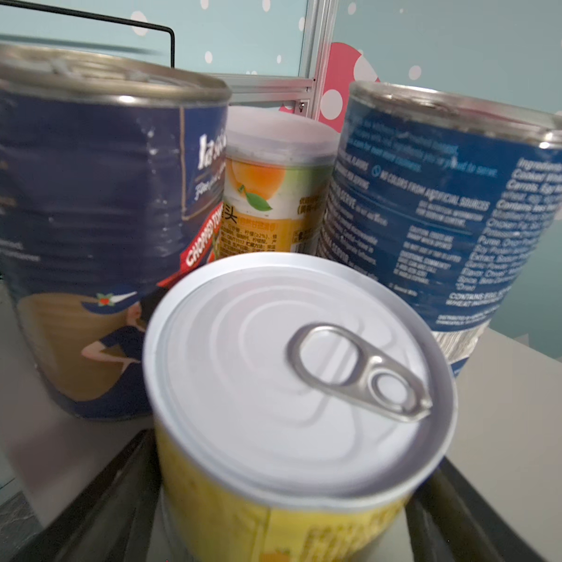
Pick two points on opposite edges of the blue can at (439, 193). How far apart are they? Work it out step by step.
Physical span: about 7.5 cm
Opposite edges: (342, 132), (531, 252)
Span in pixels = sqrt((531 - 342)^2 + (252 - 132)^2) = 224 px
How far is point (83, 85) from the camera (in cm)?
6.6
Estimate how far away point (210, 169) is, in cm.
9.8
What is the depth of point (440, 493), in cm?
7.1
